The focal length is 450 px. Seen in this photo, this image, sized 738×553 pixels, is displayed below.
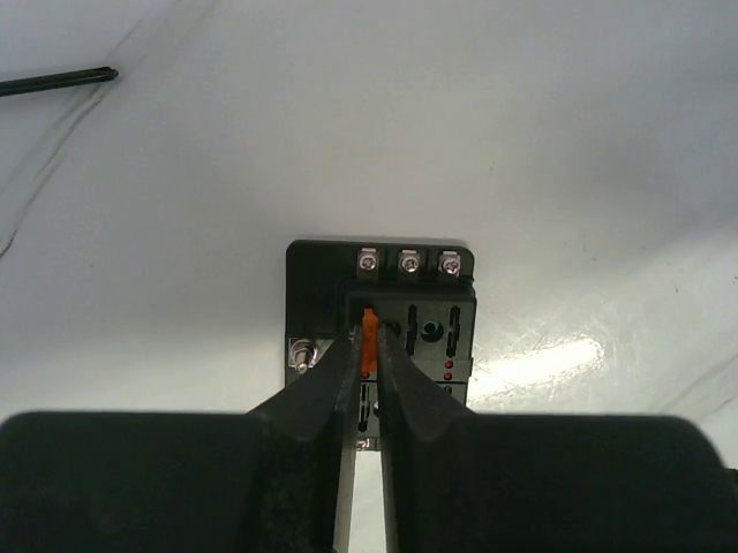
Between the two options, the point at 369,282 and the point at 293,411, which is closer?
the point at 293,411

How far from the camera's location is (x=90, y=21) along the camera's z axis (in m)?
0.152

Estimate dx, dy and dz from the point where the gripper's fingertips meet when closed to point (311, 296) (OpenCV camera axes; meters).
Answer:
(-0.015, -0.011, 0.022)

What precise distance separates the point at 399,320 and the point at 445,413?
0.081 meters

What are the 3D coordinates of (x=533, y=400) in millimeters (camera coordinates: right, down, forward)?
(70, 52, 192)

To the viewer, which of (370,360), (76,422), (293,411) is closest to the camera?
(76,422)

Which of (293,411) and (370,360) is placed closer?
(293,411)

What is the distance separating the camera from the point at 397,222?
17.3 centimetres

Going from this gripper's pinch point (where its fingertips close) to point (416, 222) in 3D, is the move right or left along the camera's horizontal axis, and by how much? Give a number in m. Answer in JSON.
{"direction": "right", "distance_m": 0.024}

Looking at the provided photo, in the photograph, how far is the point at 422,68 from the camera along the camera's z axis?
0.161 metres

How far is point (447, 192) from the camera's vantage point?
171 millimetres

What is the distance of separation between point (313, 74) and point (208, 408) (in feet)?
0.450

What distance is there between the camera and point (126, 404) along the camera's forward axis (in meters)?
0.184

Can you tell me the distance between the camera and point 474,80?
163mm

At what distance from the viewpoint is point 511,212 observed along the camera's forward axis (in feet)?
0.571

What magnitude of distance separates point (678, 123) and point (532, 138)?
0.187ft

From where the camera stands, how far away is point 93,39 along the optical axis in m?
0.153

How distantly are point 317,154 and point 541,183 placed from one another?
8.6cm

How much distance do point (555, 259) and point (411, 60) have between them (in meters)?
0.094

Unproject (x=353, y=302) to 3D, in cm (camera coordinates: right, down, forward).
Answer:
(-0.5, 0.8, 15.7)

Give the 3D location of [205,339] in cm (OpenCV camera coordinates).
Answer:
(-6.5, 2.4, 17.9)

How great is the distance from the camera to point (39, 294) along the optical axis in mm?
172

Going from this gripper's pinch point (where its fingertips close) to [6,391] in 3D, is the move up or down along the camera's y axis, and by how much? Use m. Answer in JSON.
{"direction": "down", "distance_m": 0.027}

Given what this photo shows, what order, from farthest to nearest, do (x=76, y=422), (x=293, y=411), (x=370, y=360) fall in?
(x=370, y=360)
(x=293, y=411)
(x=76, y=422)

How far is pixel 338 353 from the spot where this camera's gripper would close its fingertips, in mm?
33

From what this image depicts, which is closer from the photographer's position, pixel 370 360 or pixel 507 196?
pixel 370 360
